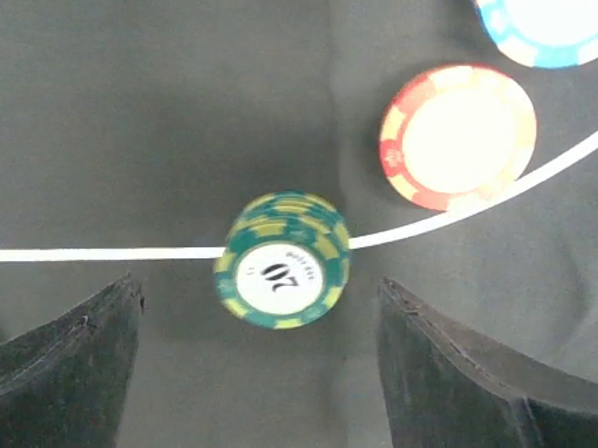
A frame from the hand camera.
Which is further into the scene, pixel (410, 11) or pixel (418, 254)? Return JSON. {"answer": "pixel (418, 254)"}
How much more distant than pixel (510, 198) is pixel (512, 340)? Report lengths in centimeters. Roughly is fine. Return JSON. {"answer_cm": 3}
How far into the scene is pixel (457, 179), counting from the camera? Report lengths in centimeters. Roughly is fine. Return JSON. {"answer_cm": 15}
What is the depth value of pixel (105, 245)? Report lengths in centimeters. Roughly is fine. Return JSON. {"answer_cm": 18}
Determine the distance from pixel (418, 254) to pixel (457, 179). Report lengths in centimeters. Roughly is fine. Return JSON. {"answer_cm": 4}
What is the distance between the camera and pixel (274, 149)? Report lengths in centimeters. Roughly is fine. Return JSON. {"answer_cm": 17}
